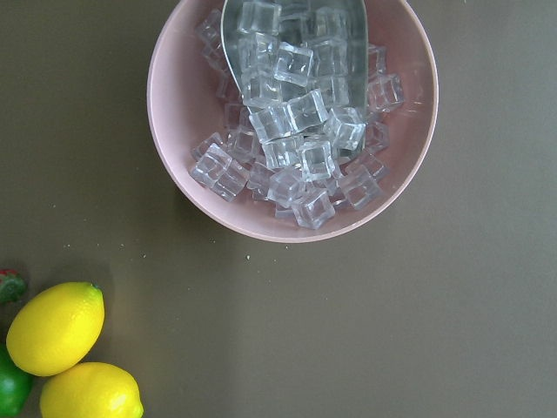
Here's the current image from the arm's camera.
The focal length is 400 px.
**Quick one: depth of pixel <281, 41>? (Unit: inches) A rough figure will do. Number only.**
11

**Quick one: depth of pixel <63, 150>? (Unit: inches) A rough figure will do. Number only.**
15

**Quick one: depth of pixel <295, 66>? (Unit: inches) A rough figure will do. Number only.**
11

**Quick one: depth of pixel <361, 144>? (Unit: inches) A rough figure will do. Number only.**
11

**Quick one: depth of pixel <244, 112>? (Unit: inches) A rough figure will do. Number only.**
12

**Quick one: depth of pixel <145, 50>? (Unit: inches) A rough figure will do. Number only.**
15

